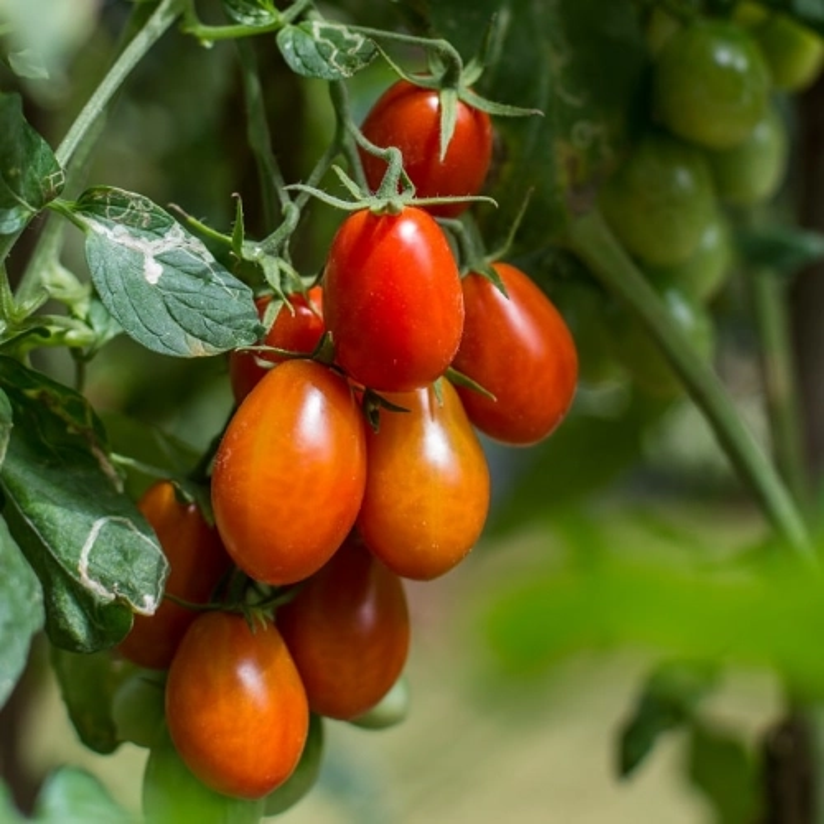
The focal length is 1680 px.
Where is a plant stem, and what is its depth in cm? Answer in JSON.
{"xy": [692, 376], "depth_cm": 55.9}
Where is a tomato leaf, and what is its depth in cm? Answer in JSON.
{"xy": [162, 277], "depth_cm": 37.8}
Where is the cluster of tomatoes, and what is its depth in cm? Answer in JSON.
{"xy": [348, 467], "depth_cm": 37.4}
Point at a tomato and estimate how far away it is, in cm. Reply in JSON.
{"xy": [290, 473], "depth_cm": 36.9}
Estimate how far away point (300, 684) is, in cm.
41.1
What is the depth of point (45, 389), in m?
0.399
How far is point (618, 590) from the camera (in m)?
0.197
